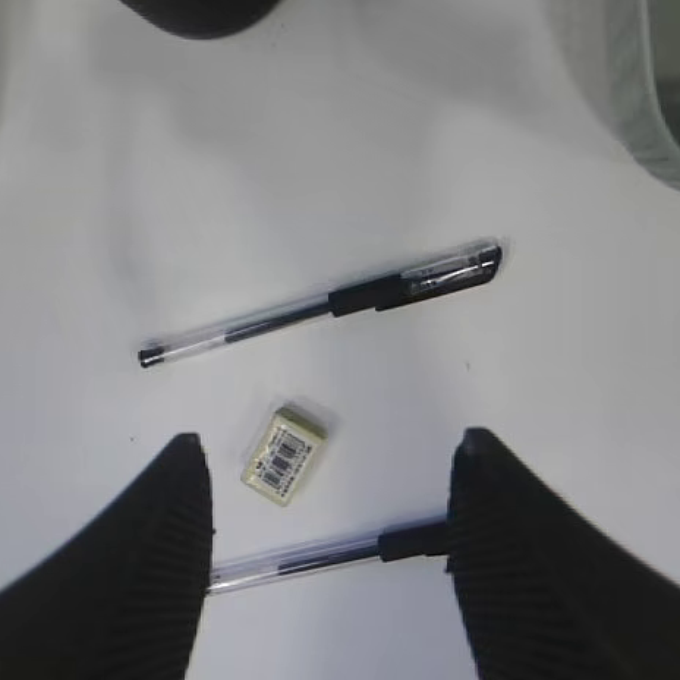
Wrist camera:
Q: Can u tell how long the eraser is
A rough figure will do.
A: roughly 35 millimetres
